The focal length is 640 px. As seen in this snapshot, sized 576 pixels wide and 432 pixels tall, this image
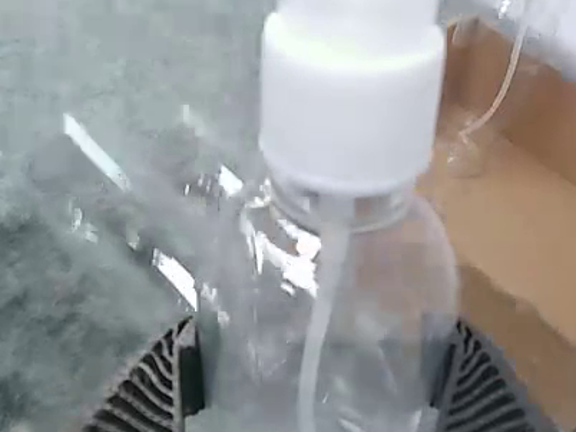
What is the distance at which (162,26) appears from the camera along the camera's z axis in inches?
14.11

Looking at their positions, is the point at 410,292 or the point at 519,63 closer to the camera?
the point at 410,292

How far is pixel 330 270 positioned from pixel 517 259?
0.233 meters

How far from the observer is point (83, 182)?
0.279 m

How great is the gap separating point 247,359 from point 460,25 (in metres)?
0.258

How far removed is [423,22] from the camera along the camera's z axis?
72 millimetres

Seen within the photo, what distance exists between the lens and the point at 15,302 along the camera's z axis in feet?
0.787

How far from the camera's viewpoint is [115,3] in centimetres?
36.3

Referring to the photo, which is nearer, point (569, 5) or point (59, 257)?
point (59, 257)

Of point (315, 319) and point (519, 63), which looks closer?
point (315, 319)

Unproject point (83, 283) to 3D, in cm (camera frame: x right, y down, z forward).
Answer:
(-7.5, 2.5, 25.0)

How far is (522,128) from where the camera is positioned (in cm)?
35.1

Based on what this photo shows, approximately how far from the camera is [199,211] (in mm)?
282

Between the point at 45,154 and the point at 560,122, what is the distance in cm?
25.5

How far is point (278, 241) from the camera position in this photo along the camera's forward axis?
0.095 m

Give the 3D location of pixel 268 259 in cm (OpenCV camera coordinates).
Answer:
(-0.3, 0.6, 9.7)

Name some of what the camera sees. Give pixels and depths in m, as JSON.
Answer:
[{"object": "bottle", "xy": [341, 326], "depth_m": 0.100}]

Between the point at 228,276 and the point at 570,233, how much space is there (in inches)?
10.40
